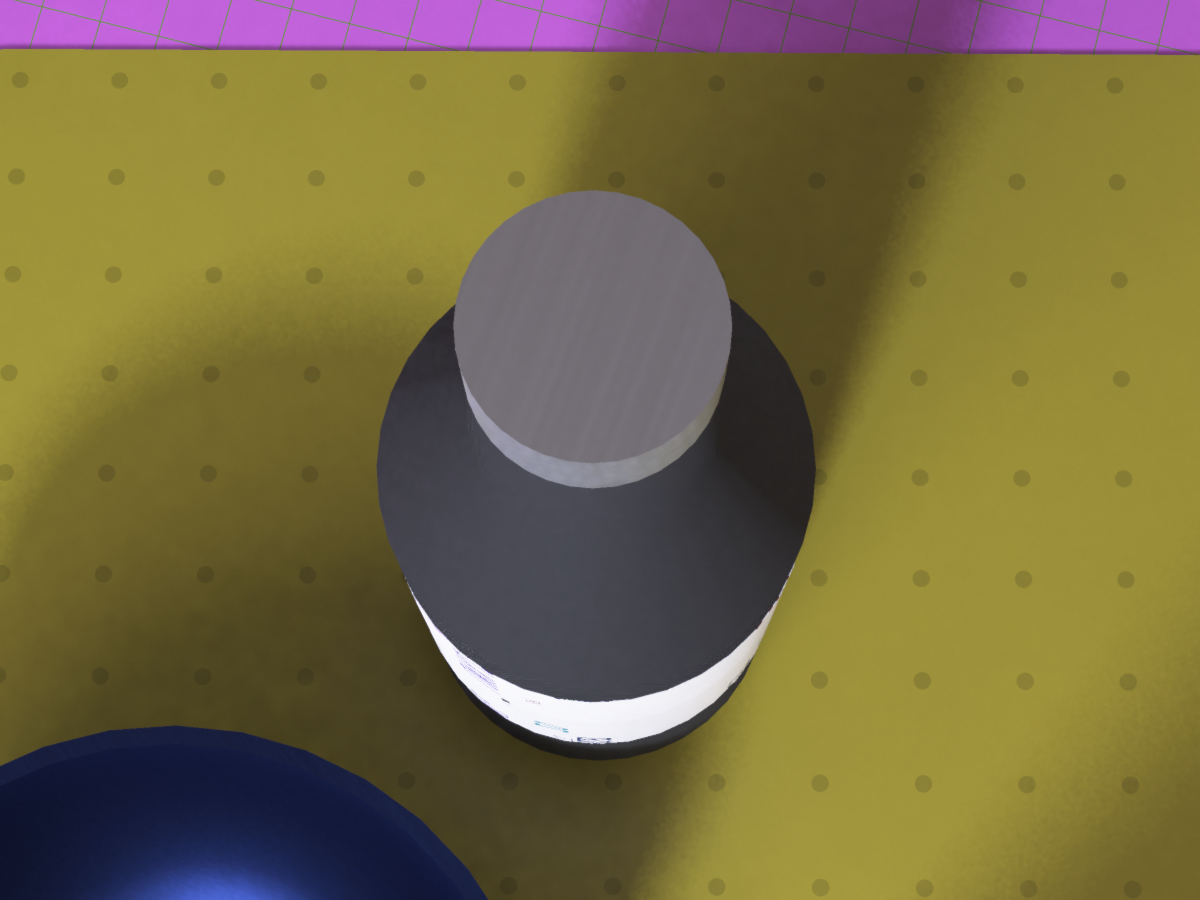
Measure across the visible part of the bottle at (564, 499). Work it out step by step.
Actual size ≈ 6.0 cm
Opposite edges: (418, 604), (777, 349)
Apparent size = √((777 - 418)² + (604 - 349)²) = 440 px
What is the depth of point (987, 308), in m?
0.577
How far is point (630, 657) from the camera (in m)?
0.420
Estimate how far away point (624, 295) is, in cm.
34.1
